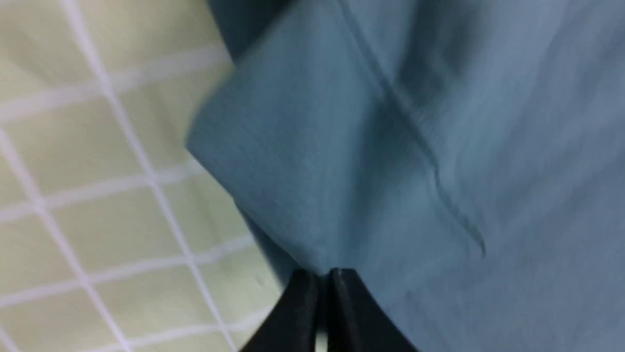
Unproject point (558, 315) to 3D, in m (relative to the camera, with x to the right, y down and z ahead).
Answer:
(0.113, 0.064, 0.215)

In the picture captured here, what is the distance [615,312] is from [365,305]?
18.1 cm

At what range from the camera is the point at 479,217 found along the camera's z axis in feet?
0.64

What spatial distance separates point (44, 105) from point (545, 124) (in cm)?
18.6

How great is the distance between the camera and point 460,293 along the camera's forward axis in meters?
0.21

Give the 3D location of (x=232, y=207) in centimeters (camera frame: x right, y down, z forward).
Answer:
(-3.2, 1.2, 18.6)

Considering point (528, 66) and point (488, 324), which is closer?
point (528, 66)

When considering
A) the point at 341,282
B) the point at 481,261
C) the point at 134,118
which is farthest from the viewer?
the point at 481,261

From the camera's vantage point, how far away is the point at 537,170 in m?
0.19

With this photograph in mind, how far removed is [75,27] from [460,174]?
147 millimetres

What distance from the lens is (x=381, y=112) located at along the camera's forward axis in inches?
6.79

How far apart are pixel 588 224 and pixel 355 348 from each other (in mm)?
164

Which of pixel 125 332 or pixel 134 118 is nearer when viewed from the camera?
pixel 134 118

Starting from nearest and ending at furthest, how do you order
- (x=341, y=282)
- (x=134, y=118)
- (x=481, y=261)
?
1. (x=341, y=282)
2. (x=134, y=118)
3. (x=481, y=261)

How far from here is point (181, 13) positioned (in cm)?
16.0

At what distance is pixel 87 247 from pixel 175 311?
1.78 inches

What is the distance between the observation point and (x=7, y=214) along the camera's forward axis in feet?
0.60

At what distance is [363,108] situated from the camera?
6.70 inches

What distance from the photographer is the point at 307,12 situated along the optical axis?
150 millimetres

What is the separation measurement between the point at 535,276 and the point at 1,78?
22.4 centimetres

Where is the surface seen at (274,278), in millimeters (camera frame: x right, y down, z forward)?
(-16, 43, 199)

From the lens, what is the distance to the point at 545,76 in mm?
177

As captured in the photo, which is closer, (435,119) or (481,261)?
(435,119)
